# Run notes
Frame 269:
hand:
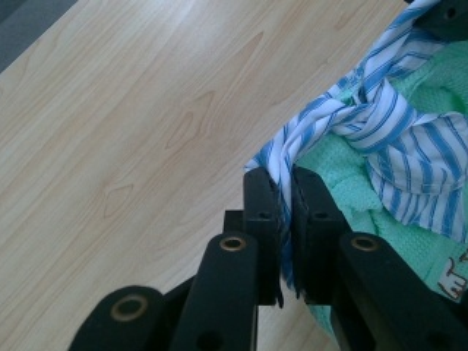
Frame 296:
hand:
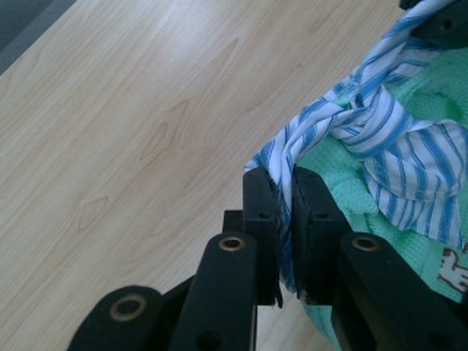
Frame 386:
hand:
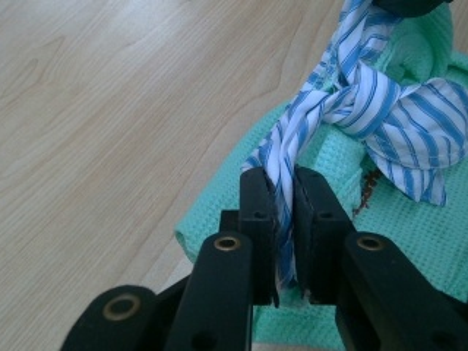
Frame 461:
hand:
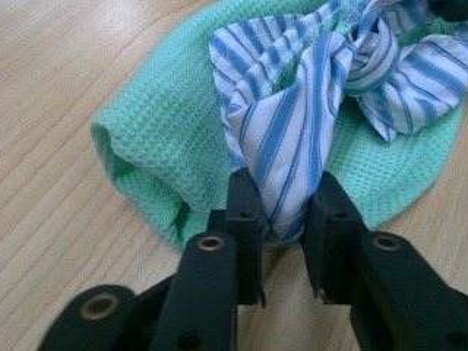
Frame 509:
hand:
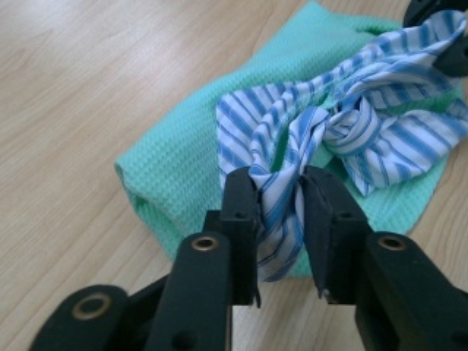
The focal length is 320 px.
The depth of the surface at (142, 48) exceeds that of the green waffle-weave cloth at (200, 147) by 8.9 cm.
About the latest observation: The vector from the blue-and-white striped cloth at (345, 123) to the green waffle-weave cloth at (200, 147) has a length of 5.8 cm.
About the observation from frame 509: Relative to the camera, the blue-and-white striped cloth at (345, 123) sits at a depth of 11.8 cm.
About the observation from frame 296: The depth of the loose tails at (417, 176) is 10.5 cm.
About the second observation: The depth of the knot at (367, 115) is 9.4 cm.
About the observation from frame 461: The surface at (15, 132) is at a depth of 14.7 cm.
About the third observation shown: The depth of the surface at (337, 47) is 10.0 cm.
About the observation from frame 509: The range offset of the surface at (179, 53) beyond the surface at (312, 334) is 9.3 cm.
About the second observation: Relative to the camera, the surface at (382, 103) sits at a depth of 9.3 cm.
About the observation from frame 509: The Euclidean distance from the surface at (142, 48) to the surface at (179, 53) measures 2.8 cm.
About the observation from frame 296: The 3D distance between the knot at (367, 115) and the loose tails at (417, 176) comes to 3.1 cm.
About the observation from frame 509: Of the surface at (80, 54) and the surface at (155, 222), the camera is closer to the surface at (155, 222).
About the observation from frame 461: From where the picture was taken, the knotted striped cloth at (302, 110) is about 8.8 cm away.
